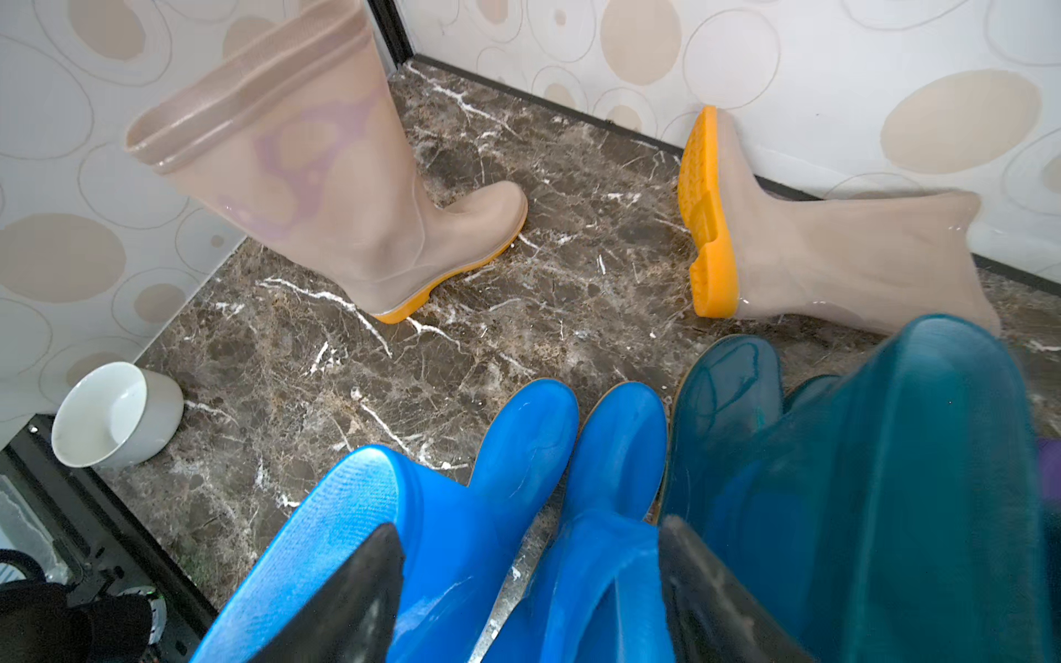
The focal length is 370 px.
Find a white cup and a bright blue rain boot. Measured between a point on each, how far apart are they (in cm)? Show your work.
White cup: at (123, 408), depth ≈ 45.0 cm
Bright blue rain boot: at (462, 528), depth ≈ 19.4 cm
Gap in the image plane ≈ 45.9 cm
Depth gap = 45.0 − 19.4 = 25.6 cm
Total distance = √(gap in the image plane² + depth gap²) = √(45.9² + 25.6²) = 52.6 cm
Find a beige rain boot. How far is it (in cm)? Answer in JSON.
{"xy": [860, 263], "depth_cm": 38.0}
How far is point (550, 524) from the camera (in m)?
0.365
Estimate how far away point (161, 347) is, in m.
0.493
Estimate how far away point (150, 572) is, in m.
0.388
